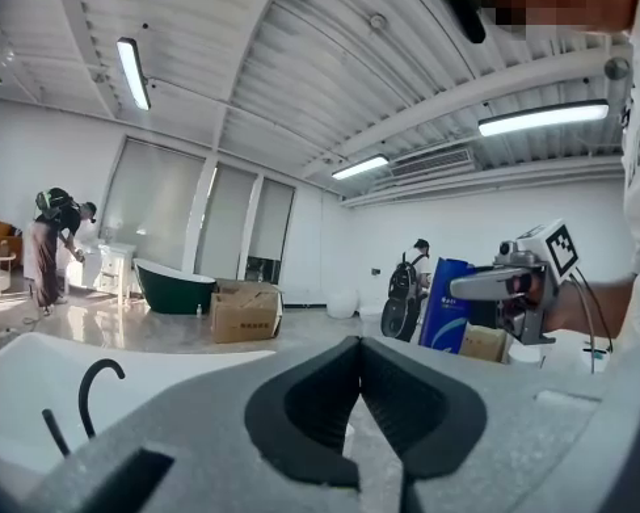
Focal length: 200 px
<question>Report the depth value at the spot at pixel column 470, row 183. Report lengths in meters. Leave out the unit.</question>
<answer>2.25</answer>
<question>How far off is the spot at pixel column 218, row 264 from whoever took this picture? Report lengths in meters. Leave out the unit.</question>
<answer>3.73</answer>
<question>What depth would a depth sensor at the camera report for the spot at pixel column 411, row 196? Report lengths in meters. Leave out the unit.</question>
<answer>3.48</answer>
<question>Estimate the camera's range to the spot at pixel column 219, row 360. Report lengths in meters. Leave out the unit.</question>
<answer>1.06</answer>
